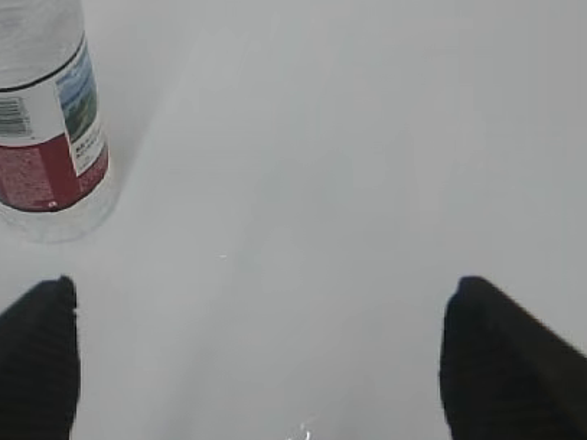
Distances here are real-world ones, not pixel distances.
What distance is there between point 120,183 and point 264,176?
0.083m

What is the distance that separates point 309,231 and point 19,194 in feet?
0.504

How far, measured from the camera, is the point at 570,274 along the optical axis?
397 mm

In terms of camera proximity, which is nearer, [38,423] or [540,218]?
[38,423]

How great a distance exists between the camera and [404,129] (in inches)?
17.44

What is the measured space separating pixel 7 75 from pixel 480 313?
0.229 metres

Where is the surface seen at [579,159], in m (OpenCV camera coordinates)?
(0.175, -0.038, 0.442)

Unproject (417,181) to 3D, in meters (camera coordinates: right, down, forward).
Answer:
(0.073, -0.023, 0.422)

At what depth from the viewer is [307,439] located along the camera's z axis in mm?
337

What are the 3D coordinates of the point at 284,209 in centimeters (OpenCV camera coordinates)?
(-0.5, -0.6, 40.2)

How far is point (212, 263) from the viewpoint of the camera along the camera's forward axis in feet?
1.248

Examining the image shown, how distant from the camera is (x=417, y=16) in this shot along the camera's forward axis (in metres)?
0.501

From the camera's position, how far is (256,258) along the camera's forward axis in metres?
0.384

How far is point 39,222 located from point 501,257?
0.812 ft

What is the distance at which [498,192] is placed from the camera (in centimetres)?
42.3

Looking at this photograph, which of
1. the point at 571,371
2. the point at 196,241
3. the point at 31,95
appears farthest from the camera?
the point at 196,241

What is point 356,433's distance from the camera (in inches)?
13.39

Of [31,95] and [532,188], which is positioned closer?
[31,95]

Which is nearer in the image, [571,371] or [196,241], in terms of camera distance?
[571,371]

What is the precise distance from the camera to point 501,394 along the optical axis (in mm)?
98

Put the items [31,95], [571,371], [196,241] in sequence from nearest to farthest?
[571,371], [31,95], [196,241]

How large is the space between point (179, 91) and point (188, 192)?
7.9cm

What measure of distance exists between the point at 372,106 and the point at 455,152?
0.059 m
